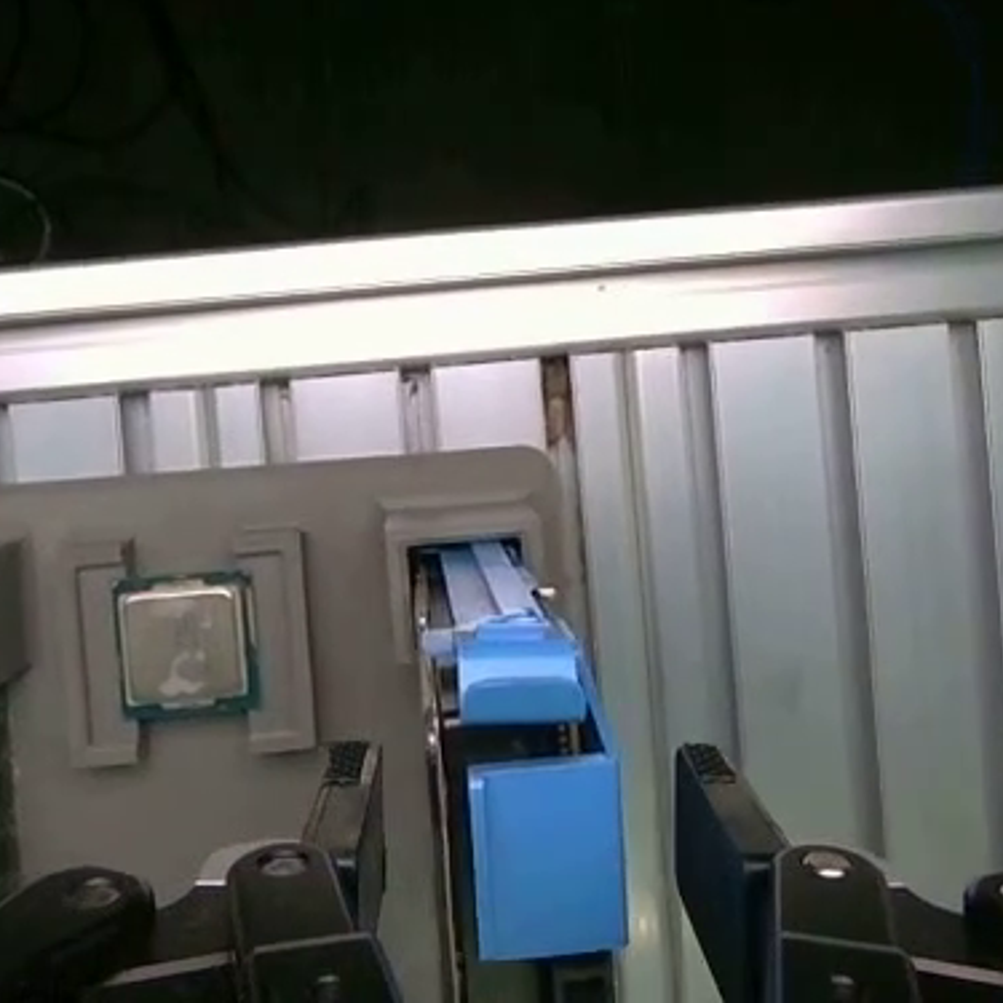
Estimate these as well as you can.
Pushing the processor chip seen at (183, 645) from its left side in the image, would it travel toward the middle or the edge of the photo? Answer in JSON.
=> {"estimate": "the middle"}
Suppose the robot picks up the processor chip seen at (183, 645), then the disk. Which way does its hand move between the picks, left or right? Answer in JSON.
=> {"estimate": "right"}
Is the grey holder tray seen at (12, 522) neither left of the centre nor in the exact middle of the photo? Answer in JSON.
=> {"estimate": "no"}
